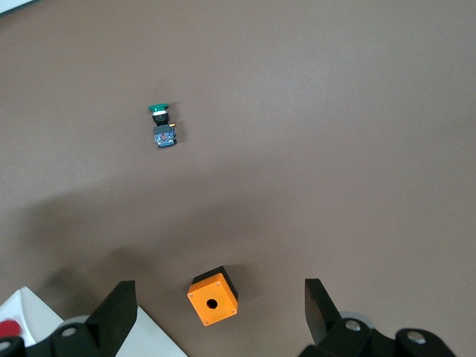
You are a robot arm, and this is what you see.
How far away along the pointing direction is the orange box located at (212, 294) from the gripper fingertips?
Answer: 37 cm.
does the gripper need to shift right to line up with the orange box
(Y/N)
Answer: N.
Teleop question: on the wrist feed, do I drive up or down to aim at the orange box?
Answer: Down.
